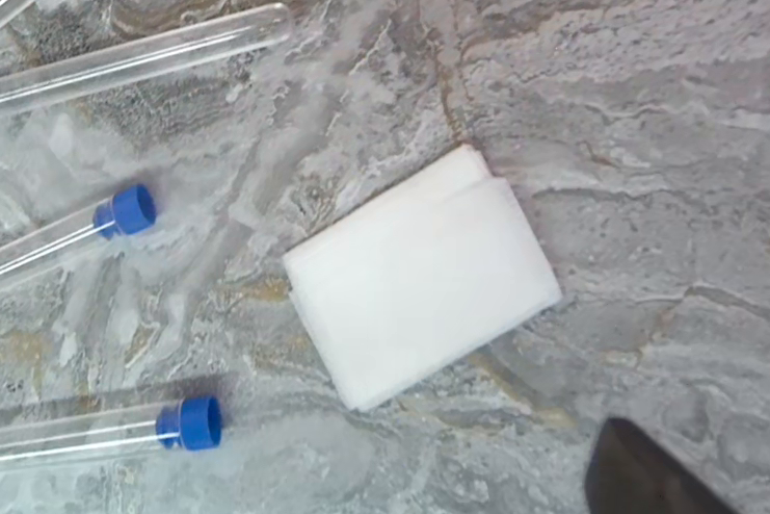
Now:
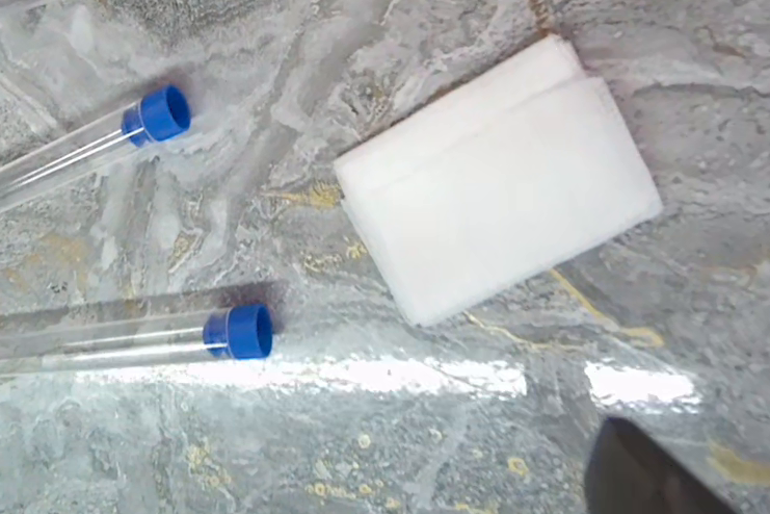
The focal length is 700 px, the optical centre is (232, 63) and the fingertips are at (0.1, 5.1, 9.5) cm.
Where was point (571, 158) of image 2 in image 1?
[484, 251]
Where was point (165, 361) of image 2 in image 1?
[116, 457]
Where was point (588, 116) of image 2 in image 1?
[497, 213]
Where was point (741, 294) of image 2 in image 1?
[631, 375]
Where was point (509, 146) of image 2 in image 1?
[433, 241]
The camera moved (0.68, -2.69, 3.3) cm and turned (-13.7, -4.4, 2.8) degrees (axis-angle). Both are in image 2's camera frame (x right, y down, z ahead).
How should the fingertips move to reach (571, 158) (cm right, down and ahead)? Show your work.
In image 1: (484, 251)
Lens distortion: small, but non-square pixels can throw off triangulation
Depth by eye ≈ 19.0 cm
Right of the camera ≈ 9.2 cm
Down from the camera ≈ 2.4 cm
Offset = (right, down, depth) − fingertips = (9.2, 2.4, 19.0) − (0.1, 5.1, 9.5) = (9.1, -2.7, 9.5) cm
If I closed now, would that point be between the fingertips? no
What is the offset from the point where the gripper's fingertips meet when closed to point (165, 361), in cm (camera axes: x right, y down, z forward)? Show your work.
In image 1: (116, 457)
Lens distortion: small
Corrected for the turn = (116, 457) rotated by (13.7, 4.4, -2.8) degrees = (193, 260)
Disparity in y = 260 − 361 = -101 px
Pixels from centre = 260 − 63 = 197 px
Depth = (focal length × move down − pixels from centre × move ahead) / disparity = (700 × (-2.69) − 197 × 3.3) / (-101) = (-1883 − 650.1) / (-101) = -2533.1 / (-101) = 25.1 cm
Right of the camera ≈ -2.4 cm
Down from the camera ≈ 9.9 cm
Offset = (right, down, depth) − fingertips = (-2.4, 9.9, 25.1) − (0.1, 5.1, 9.5) = (-2.5, 4.8, 15.6) cm
If I closed now, would that point be between the fingertips? no
